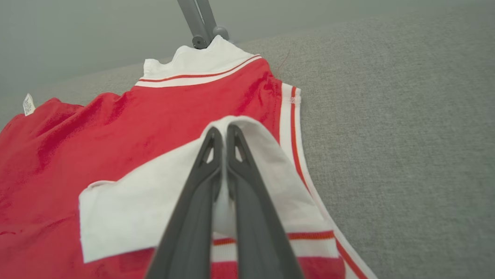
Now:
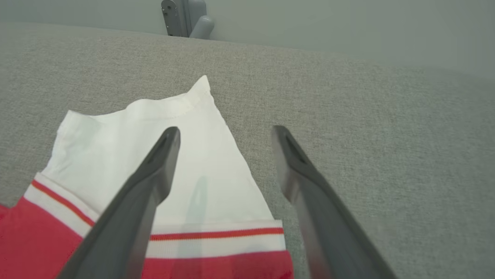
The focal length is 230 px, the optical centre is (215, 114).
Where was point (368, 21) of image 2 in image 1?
[374, 0]
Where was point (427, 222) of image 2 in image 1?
[435, 105]
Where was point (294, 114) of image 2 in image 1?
[303, 64]
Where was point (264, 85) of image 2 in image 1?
[276, 54]
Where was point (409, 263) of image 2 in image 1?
[423, 135]
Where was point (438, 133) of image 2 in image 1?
[434, 45]
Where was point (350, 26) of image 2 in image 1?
[359, 10]
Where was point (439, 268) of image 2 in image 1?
[455, 134]
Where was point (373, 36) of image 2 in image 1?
[385, 12]
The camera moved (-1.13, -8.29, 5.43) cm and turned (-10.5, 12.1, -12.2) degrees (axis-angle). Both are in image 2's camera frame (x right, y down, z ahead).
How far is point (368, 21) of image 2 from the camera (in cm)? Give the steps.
Same point in image 1: (374, 0)
Lens distortion: small
With the camera's turn undone = (374, 0) rotated by (10.5, -12.1, 12.2) degrees = (345, -7)
Parallax in y = -7 - 21 = -28 px
Pixels from centre = -7 - 114 = -121 px
Depth = (focal length * move down - pixels from centre * move ahead) / parallax = (230 * (-8.29) - (-121) * 5.43) / (-28) = (-1906.7 - (-657.03)) / (-28) = -1249.67 / (-28) = 44.6 cm
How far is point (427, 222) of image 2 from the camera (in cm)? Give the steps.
Same point in image 1: (435, 105)
Lens distortion: too large to triangulate
Depth ≈ 15.0 cm
